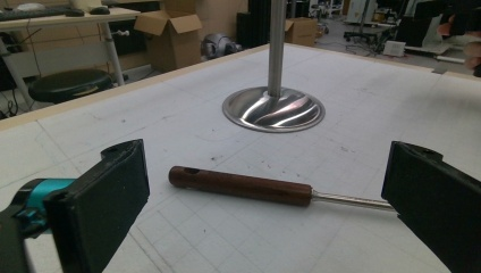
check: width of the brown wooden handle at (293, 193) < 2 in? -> yes
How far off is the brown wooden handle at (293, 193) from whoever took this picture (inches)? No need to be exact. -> The distance from the camera to the brown wooden handle at (293, 193) is 8 in.
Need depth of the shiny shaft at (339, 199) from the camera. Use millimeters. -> The z-distance from the camera to the shiny shaft at (339, 199) is 205 mm.
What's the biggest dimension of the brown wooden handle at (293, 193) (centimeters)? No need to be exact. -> Lengthwise, the brown wooden handle at (293, 193) comes in at around 12 cm.
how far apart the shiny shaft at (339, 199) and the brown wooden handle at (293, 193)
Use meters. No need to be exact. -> The shiny shaft at (339, 199) and the brown wooden handle at (293, 193) are 0.04 m apart.
